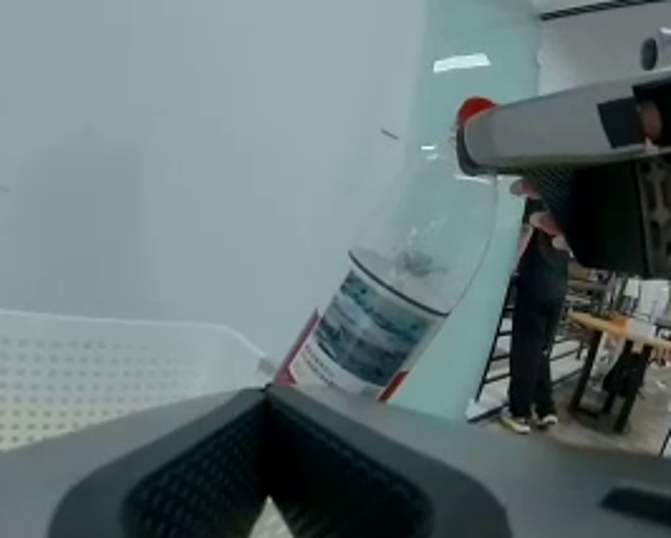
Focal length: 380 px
Prompt: Depth to pixel column 301, row 66, please. Answer in meters.
Response: 0.932

Prompt: Checking: how far is the basket @ column 1, row 375 from pixel column 309, row 155? Answer in meters.
Response: 0.896

Prompt: How much further away from here is pixel column 263, row 59 than pixel column 56, row 261? Answer in meters.
Response: 0.178

Prompt: What depth would a depth sensor at the camera report for pixel column 309, row 155? Answer in meters.
Response: 1.027

Prompt: So how far is pixel column 301, row 66 from pixel column 137, row 208? Answer in meters.
Response: 0.576

Prompt: Quick check: how far is pixel column 316, row 82 from pixel column 263, row 59? Answer in meters.
Response: 0.178

Prompt: I'd like the distance from the camera to the basket @ column 1, row 375. Answer in meters.
Response: 0.278

